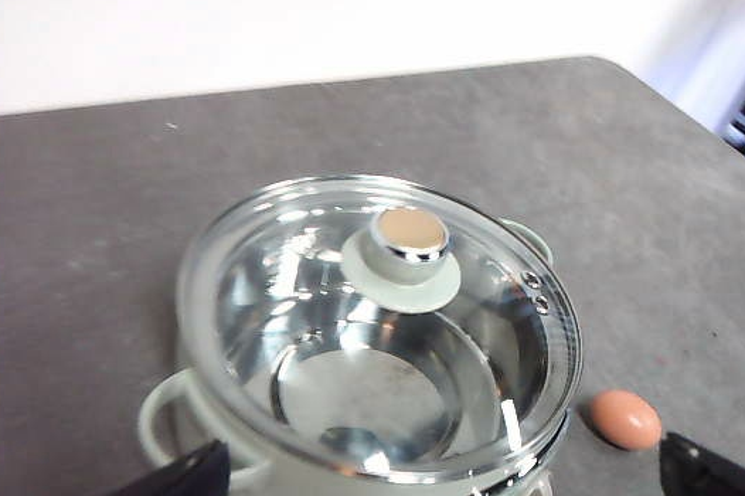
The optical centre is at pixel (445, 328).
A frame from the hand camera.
### Find the egg in the camera frame (x right, y down, z forward) and report its coordinates in cm.
(14.6, 7.2, 51.5)

